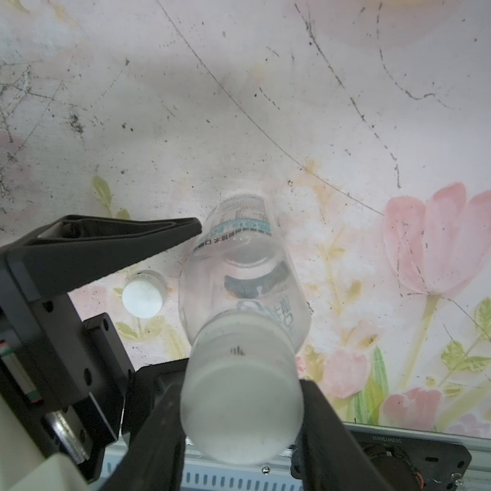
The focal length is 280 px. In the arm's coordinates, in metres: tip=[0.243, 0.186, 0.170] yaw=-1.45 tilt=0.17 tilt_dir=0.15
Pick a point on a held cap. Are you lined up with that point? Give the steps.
Held cap: at (241, 395)
Where the gripper would land: (240, 396)
Offset right in the image ≈ 0.000 m
Offset up in the image ≈ 0.011 m
Image right, in the arm's axes = (cos(yaw), sin(yaw)) = (cos(-1.45), sin(-1.45)) = (0.121, -0.993)
Image up, in the arm's axes = (-sin(yaw), cos(yaw)) = (0.993, 0.121)
Move = offset right * image right + offset up * image up = 0.000 * (0.121, -0.993) + 0.011 * (0.993, 0.121) = (0.011, 0.001) m
Goal = tip + move = (0.243, 0.186) + (0.011, 0.001) = (0.254, 0.187) m
Distance to move = sqrt(0.011^2 + 0.001^2) = 0.011 m
Lined up (within 0.02 m)? 0.011 < 0.02, so yes
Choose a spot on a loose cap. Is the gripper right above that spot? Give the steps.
Loose cap: at (143, 292)
Where the gripper would land: (240, 396)
Offset right in the image ≈ -0.093 m
Offset up in the image ≈ -0.045 m (measured in the arm's xy plane; from this camera angle, the point appears above the landing spot)
Image right, in the arm's axes = (cos(yaw), sin(yaw)) = (cos(-1.45), sin(-1.45)) = (0.121, -0.993)
Image up, in the arm's axes = (-sin(yaw), cos(yaw)) = (0.993, 0.121)
Move = offset right * image right + offset up * image up = -0.093 * (0.121, -0.993) + (-0.045) * (0.993, 0.121) = (-0.056, 0.087) m
Goal = tip + move = (0.243, 0.186) + (-0.056, 0.087) = (0.187, 0.273) m
Distance to move = sqrt((-0.056)^2 + 0.087^2) = 0.103 m
Lined up (within 0.02 m)? 0.103 >= 0.02, so no
